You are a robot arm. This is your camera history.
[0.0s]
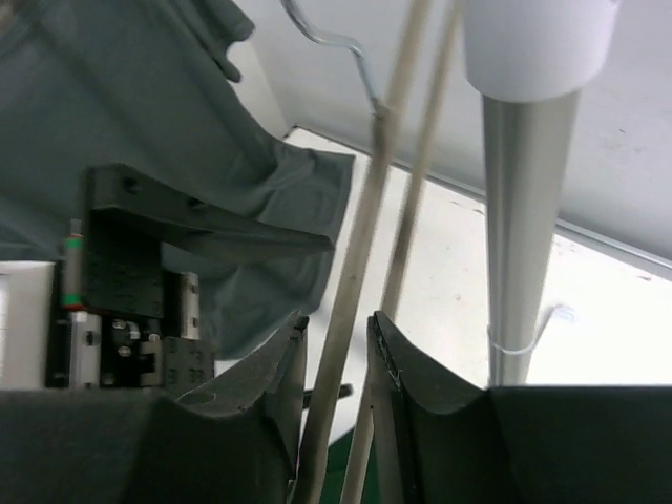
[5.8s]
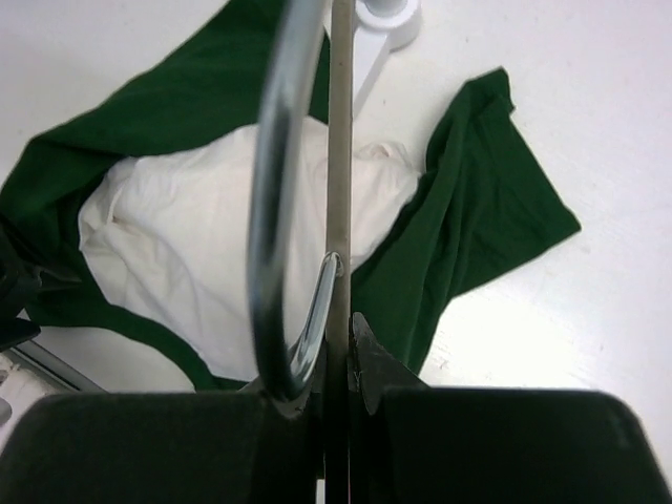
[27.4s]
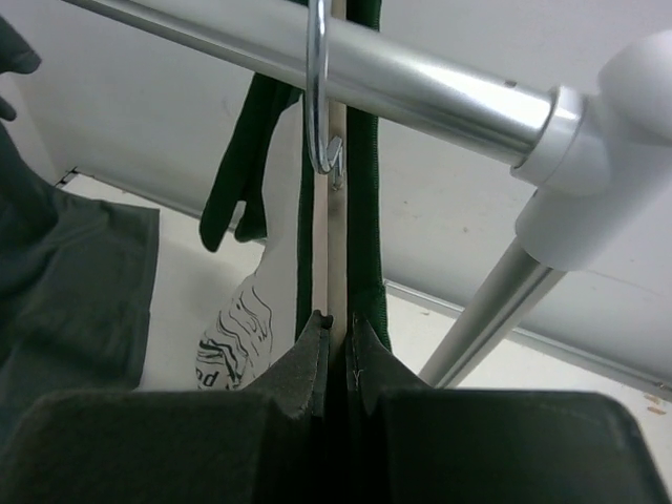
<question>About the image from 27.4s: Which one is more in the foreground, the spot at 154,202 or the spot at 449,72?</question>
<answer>Closer: the spot at 449,72</answer>
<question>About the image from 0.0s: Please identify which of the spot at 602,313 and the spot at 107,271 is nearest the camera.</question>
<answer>The spot at 107,271, I think.</answer>
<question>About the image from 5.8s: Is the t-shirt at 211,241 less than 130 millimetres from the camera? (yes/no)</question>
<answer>no</answer>
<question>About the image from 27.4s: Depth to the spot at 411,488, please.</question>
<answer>The camera is 31 millimetres from the spot at 411,488.</answer>
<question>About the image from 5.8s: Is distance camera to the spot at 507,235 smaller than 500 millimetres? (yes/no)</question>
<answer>yes</answer>
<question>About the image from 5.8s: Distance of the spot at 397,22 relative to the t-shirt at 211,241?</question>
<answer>I'd say 235 millimetres.</answer>
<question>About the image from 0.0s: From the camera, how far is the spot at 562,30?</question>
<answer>That's 69 millimetres.</answer>
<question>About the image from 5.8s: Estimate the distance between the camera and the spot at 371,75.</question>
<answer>Its depth is about 349 millimetres.</answer>
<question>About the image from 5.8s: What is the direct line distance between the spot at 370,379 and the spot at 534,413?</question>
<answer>My estimate is 53 millimetres.</answer>
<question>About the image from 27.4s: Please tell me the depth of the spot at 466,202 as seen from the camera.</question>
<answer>It's 588 millimetres away.</answer>
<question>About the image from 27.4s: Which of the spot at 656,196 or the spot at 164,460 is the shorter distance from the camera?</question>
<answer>Should be the spot at 164,460.</answer>
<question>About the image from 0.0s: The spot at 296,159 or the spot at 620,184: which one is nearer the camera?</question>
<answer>The spot at 620,184 is the nearer one.</answer>
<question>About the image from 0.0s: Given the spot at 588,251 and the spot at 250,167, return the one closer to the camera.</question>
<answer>It's the spot at 588,251.</answer>
